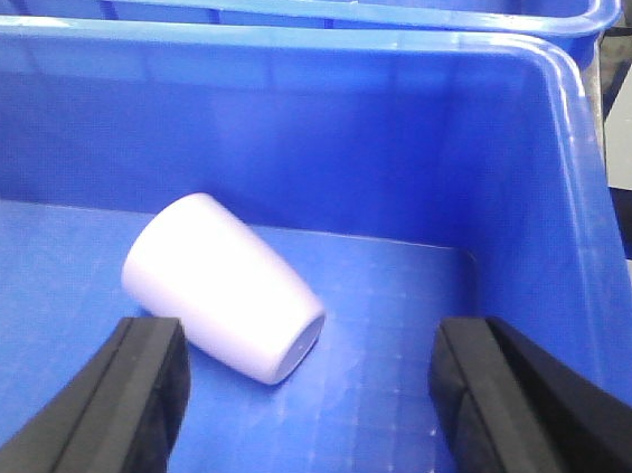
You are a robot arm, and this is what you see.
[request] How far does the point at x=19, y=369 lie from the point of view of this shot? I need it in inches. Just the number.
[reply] 13.9
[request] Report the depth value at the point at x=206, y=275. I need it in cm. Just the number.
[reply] 30.7
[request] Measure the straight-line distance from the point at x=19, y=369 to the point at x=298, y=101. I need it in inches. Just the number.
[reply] 9.5
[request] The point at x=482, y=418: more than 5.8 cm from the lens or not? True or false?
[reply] True
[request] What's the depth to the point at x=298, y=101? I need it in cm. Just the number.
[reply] 30.0
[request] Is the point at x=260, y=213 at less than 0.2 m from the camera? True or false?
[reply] False
